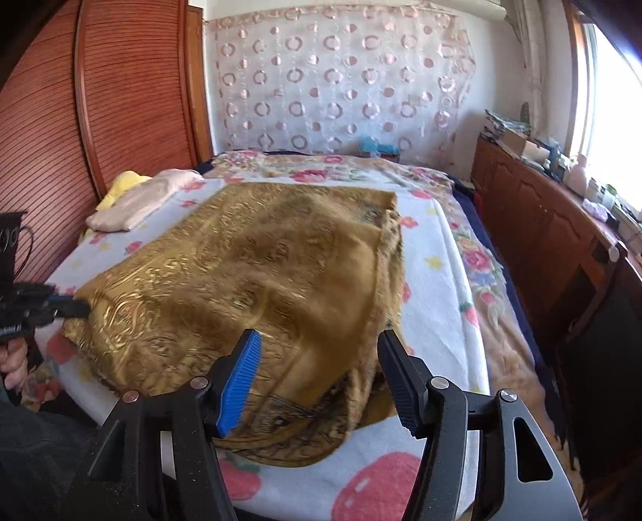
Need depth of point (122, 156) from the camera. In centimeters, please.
It's about 74.0 cm away.
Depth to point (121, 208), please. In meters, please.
The depth is 0.377 m.
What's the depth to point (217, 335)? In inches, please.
Looks like 6.5 in.
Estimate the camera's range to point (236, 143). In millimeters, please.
2031 mm.
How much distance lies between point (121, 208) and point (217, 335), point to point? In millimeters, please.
Close to 438 mm.
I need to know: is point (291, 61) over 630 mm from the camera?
Yes
